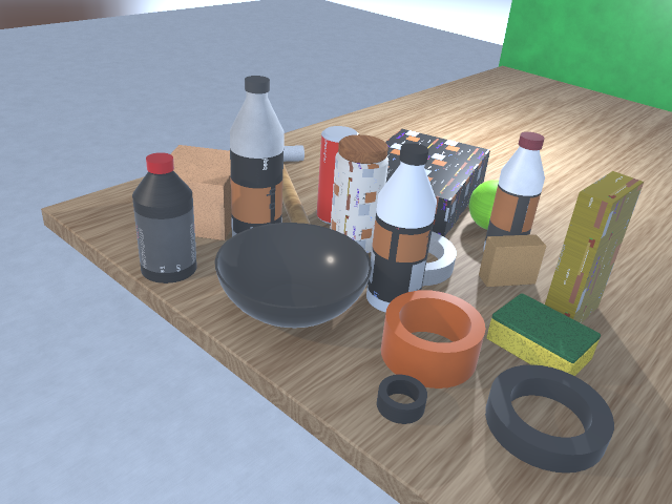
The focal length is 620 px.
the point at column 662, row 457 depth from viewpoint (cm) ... 57.8
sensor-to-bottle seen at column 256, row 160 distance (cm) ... 77.0
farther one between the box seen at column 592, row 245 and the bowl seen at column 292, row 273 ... bowl
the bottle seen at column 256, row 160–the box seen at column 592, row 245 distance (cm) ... 40.1
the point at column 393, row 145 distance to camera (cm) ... 101.5
